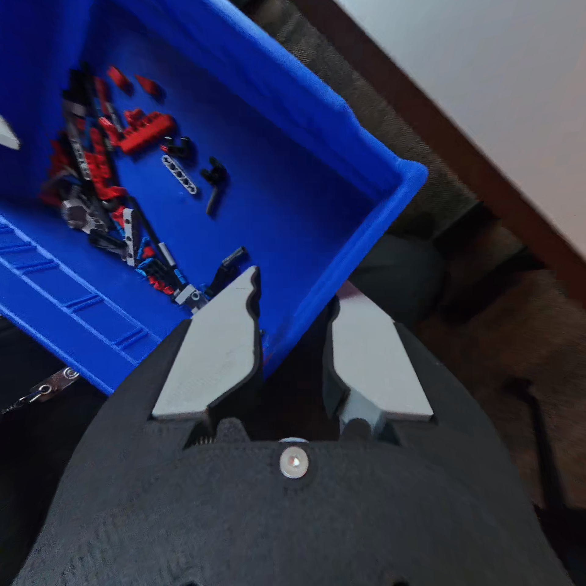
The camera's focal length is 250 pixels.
Q1. What's the depth of pixel <312, 373> in this frame, in cm?
A1. 22.7cm

Q2. Pixel <34, 198> — depth, in cm?
A2. 23.4cm

Q3. How far do you reckon pixel <396, 406> is from pixel <34, 198>, in cm?
A3. 34.3cm

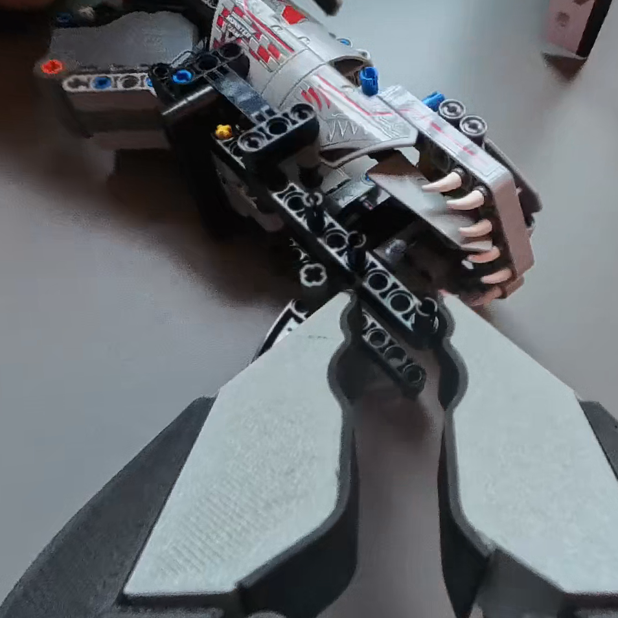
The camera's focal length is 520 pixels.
Q4. What's the depth of the model seen at <315, 102> in this frame, in cm?
A4. 15.1cm

Q5. The black holed beam seen at <383, 331> — depth, in cm?
A5. 13.5cm

Q6. How far do you reckon the model seen at <315, 102> is from pixel <159, 593>, in cm?
A6. 12.7cm

